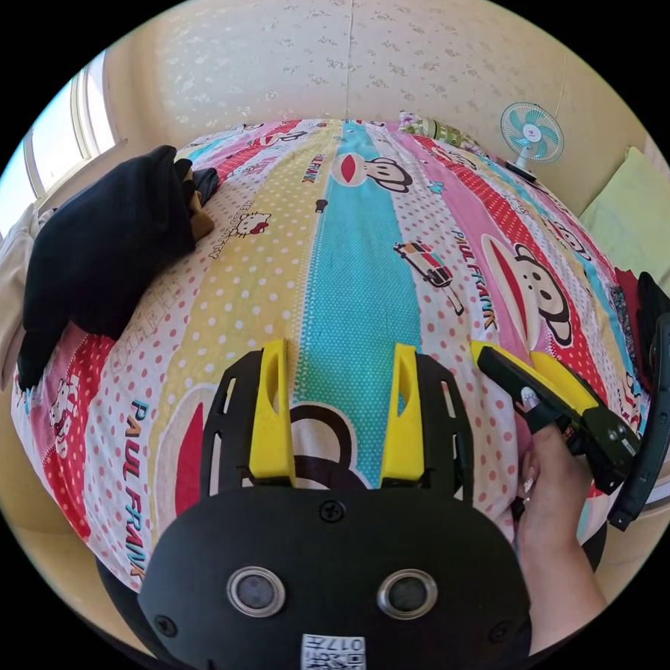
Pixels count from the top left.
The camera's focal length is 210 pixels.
[request] Camera-to-pixel (422, 231) range, in centimeters? Number only.
[reply] 24.3
[request] Verify: pixel (447, 313) has smaller depth from the camera than pixel (203, 395). Write 1 for yes and 0 for no.
[reply] 0
[request] What's the as-the-crow-flies distance from pixel (374, 303) to pixel (447, 313), in centimeters? Number only.
[reply] 7.0
[request] Find the distance between pixel (298, 330) and pixel (422, 231). (in centimeters) Number only.
[reply] 21.1
[request] Give me the depth of pixel (374, 303). (in centimeters) Number only.
[reply] 17.4
